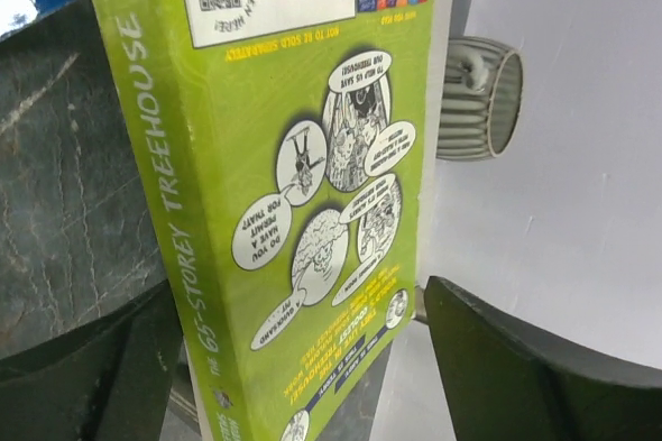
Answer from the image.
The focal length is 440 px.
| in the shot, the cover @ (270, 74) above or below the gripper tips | above |
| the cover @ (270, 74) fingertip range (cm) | 7.1 |
